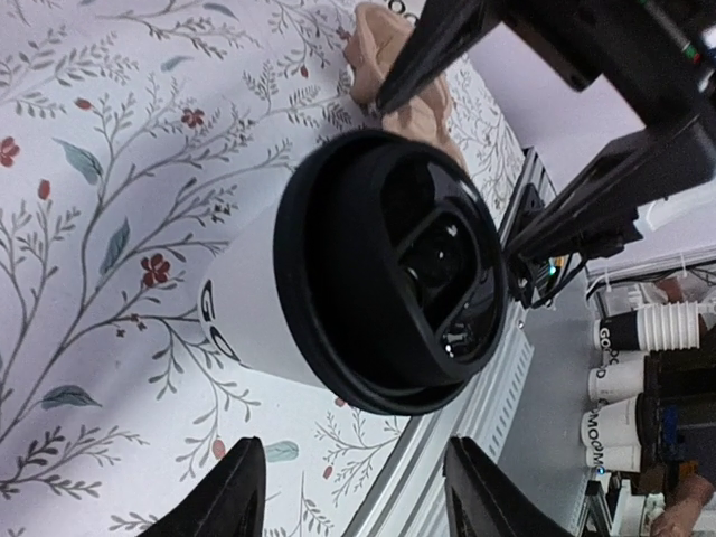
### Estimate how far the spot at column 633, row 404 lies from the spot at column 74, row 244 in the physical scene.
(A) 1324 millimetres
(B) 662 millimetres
(B)

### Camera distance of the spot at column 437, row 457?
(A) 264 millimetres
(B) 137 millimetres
(A)

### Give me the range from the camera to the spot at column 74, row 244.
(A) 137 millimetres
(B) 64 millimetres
(A)

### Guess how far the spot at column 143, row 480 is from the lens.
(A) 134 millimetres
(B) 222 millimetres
(A)

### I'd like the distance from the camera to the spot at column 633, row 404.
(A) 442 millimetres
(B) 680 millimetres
(A)

